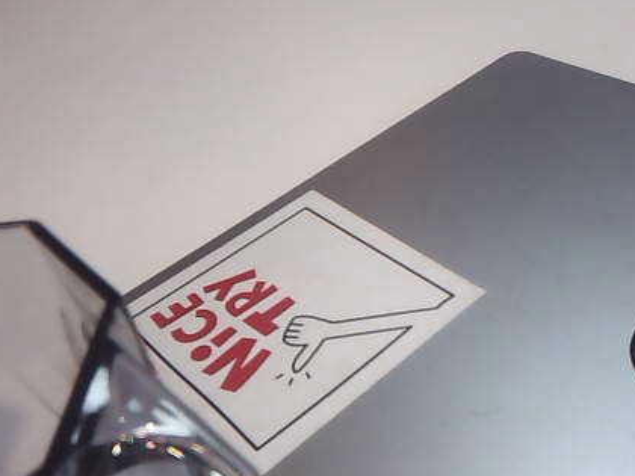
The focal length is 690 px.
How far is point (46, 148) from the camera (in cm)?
35.3
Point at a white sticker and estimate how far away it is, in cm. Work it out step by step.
Location: (300, 312)
Opposite edges: (193, 391), (385, 234)
Size in pixels = √((385 − 193)² + (391 − 234)²) = 248 px
True size ≈ 8.4 cm
Depth = focal length × true size ÷ size in pixels = 690 × 8.4 ÷ 248 = 23.4 cm
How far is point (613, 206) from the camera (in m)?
0.237
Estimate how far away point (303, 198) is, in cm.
26.3
